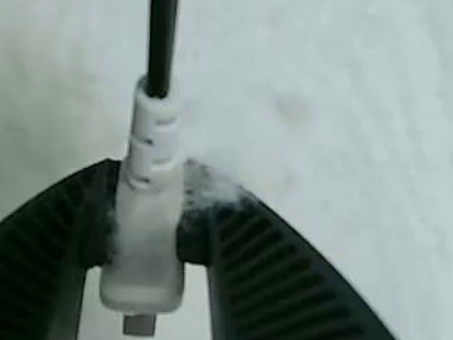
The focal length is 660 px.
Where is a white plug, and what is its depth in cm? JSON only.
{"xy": [141, 277], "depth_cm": 12.5}
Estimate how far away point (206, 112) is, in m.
0.17
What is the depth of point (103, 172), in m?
0.13
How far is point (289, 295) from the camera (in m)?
0.10
